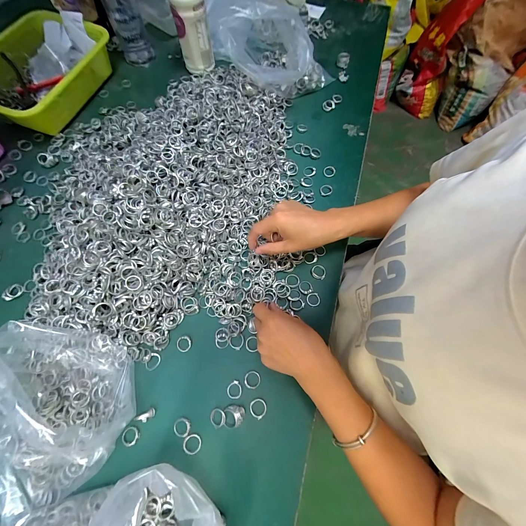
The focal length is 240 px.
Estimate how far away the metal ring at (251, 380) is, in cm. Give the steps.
Edges: (252, 370), (252, 389)
Actual size ≈ 2.6 cm
Apparent size = 389 - 370 = 19 px
Depth = focal length * actual size / apparent size = 240 * 2.6 / 19 = 32.8 cm
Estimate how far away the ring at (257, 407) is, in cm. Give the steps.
Edges: (258, 398), (258, 420)
Actual size ≈ 3.0 cm
Apparent size = 420 - 398 = 22 px
Depth = focal length * actual size / apparent size = 240 * 3.0 / 22 = 32.7 cm
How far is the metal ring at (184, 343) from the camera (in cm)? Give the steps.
Edges: (184, 335), (184, 352)
Actual size ≈ 2.5 cm
Apparent size = 352 - 335 = 17 px
Depth = focal length * actual size / apparent size = 240 * 2.5 / 17 = 35.3 cm
